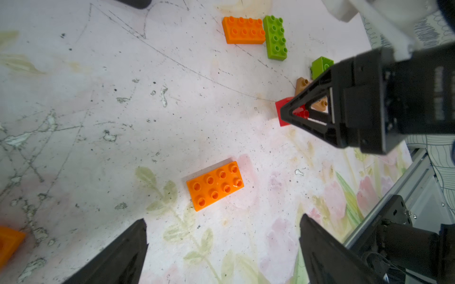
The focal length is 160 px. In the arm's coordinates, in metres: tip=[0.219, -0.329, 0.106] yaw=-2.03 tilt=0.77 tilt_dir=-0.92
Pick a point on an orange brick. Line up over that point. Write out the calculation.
Orange brick: at (215, 184)
Spot straight below the gripper: (194, 204)
Error right in the picture ≈ 0.024 m
Error up in the picture ≈ 0.017 m
Picture right, in the arm's axes = (cos(yaw), sin(yaw)) = (cos(-2.03), sin(-2.03)) = (-0.443, -0.896)
Picture up, in the arm's axes = (-sin(yaw), cos(yaw)) = (0.896, -0.443)
Move = error right * picture right + error up * picture up = 0.024 * (-0.443, -0.896) + 0.017 * (0.896, -0.443) = (0.005, -0.029) m
New position = tip + move = (0.219, -0.329) + (0.005, -0.029) = (0.224, -0.358) m
Length of the move = sqrt(0.005^2 + (-0.029)^2) = 0.029 m
Lined up before the move (within 0.02 m)? 0.029 >= 0.02, so no
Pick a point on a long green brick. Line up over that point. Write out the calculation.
Long green brick: at (275, 40)
Spot straight below the gripper: (194, 204)
Error right in the picture ≈ 0.115 m
Error up in the picture ≈ 0.215 m
Picture right, in the arm's axes = (cos(yaw), sin(yaw)) = (cos(-2.03), sin(-2.03)) = (-0.443, -0.896)
Picture up, in the arm's axes = (-sin(yaw), cos(yaw)) = (0.896, -0.443)
Move = error right * picture right + error up * picture up = 0.115 * (-0.443, -0.896) + 0.215 * (0.896, -0.443) = (0.142, -0.198) m
New position = tip + move = (0.219, -0.329) + (0.142, -0.198) = (0.361, -0.527) m
Length of the move = sqrt(0.142^2 + (-0.198)^2) = 0.244 m
Lined up before the move (within 0.02 m)? 0.244 >= 0.02, so no
